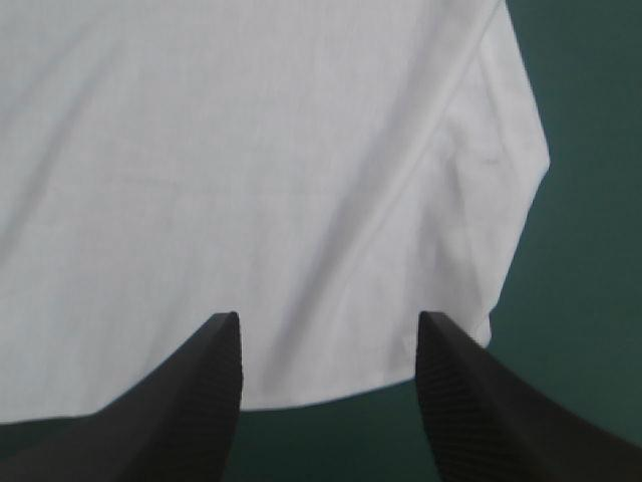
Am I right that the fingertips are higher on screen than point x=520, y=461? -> yes
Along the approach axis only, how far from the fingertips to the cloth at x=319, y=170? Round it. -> 19 cm
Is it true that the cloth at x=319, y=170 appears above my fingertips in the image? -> yes
